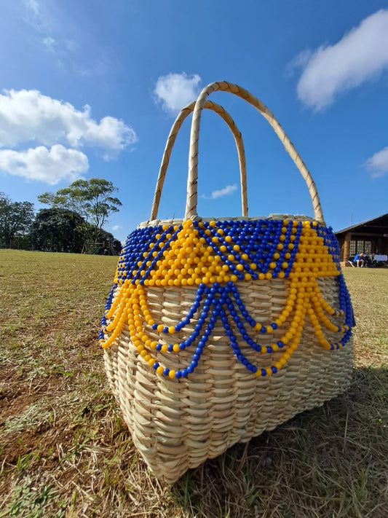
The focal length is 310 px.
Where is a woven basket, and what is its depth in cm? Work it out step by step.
Position in the image: (223, 321)
Endpoints: (173, 481), (278, 123)
Apparent size = √((278 − 173)² + (481 − 123)²) = 373 px
Real size ≈ 35.9 cm
Distance from the camera = focal length × real size ÷ apparent size = 310 × 35.9 ÷ 373 = 29.8 cm
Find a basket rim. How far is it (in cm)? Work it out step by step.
Position in the image: (230, 218)
Endpoints: (138, 224), (320, 223)
Apparent size = √((320 − 138)² + (224 − 223)²) = 182 px
Real size ≈ 19.7 cm
Distance from the camera = focal length × real size ÷ apparent size = 310 × 19.7 ÷ 182 = 33.6 cm
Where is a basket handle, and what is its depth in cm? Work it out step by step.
Position in the image: (274, 124)
Endpoints: (192, 120), (316, 187)
Apparent size = √((316 − 192)² + (187 − 120)²) = 141 px
Real size ≈ 17.6 cm
Distance from the camera = focal length × real size ÷ apparent size = 310 × 17.6 ÷ 141 = 38.7 cm
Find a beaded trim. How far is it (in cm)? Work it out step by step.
Position in the image: (220, 287)
Endpoints: (111, 293), (342, 278)
Apparent size = √((342 − 111)² + (293 − 278)²) = 231 px
Real size ≈ 22.8 cm
Distance from the camera = focal length × real size ÷ apparent size = 310 × 22.8 ÷ 231 = 30.6 cm
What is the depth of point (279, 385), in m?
0.311
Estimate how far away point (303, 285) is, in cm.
31.4
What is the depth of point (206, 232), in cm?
30.0
